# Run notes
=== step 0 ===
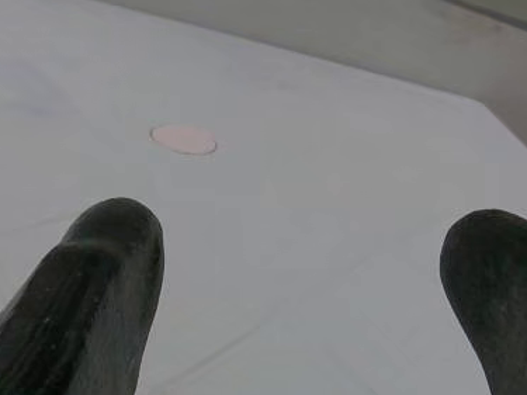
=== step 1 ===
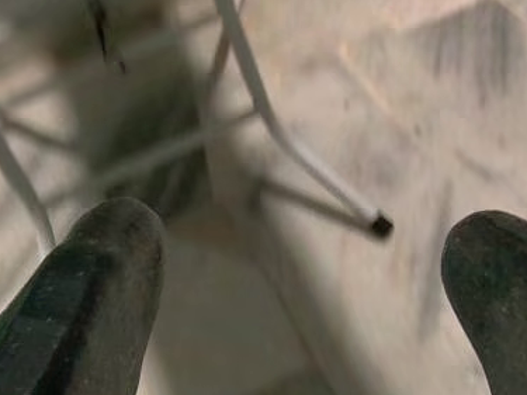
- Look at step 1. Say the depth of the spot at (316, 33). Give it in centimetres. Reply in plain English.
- The camera is separated from the spot at (316, 33) by 104.7 centimeters.
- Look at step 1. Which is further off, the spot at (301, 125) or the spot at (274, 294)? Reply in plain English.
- From the camera's viewpoint, the farther of the spot at (301, 125) and the spot at (274, 294) is the spot at (301, 125).
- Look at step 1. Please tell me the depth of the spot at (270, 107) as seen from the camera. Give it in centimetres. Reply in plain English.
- The z-distance from the camera to the spot at (270, 107) is 78.3 centimeters.
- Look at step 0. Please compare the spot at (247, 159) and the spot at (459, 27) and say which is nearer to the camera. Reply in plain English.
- The spot at (247, 159) and the spot at (459, 27) differ in depth, and the closer of them is the spot at (247, 159).
